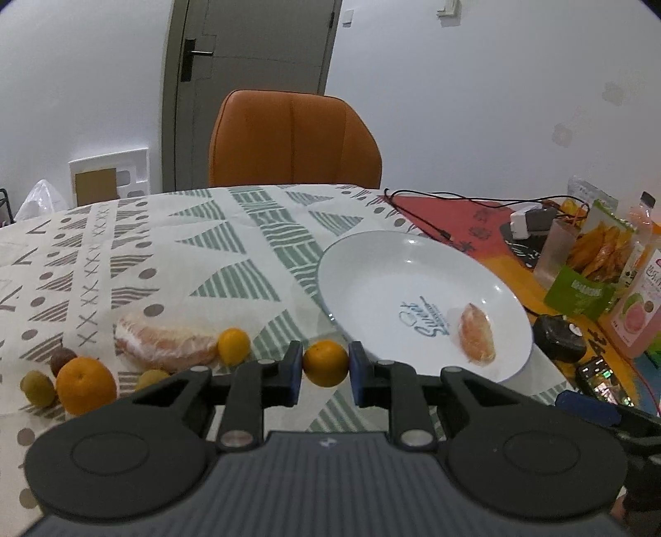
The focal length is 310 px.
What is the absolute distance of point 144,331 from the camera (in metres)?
0.185

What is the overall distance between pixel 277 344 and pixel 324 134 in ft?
2.148

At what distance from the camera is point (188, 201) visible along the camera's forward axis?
0.386 m

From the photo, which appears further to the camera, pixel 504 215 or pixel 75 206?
pixel 75 206

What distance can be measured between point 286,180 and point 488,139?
0.590 meters

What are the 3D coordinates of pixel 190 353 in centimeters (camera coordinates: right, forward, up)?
(-8.9, 18.0, -5.0)

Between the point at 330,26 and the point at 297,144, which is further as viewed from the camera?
the point at 330,26

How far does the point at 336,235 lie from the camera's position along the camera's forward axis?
36.6 cm

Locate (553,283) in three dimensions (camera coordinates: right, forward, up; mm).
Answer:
(297, 325, -10)

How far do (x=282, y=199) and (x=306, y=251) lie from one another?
0.479 feet

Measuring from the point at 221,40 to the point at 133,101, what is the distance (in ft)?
1.660

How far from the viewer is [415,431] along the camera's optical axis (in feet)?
0.203

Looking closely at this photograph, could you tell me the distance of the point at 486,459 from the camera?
0.158 ft

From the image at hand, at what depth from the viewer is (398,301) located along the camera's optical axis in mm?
279

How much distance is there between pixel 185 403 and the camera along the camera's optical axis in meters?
0.070

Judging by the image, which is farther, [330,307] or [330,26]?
[330,26]

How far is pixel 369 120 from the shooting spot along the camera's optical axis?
121.4 cm

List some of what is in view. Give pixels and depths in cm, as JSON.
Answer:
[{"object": "patterned tablecloth", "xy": [123, 256], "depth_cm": 25.5}, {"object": "peeled pomelo segment", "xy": [478, 339], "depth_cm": 22.6}, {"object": "small mandarin", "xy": [325, 362], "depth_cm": 12.6}, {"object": "bigger orange", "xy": [85, 385], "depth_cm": 12.5}, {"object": "round white plate", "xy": [371, 264], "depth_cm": 29.9}, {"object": "kumquat", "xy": [234, 345], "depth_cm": 19.3}]
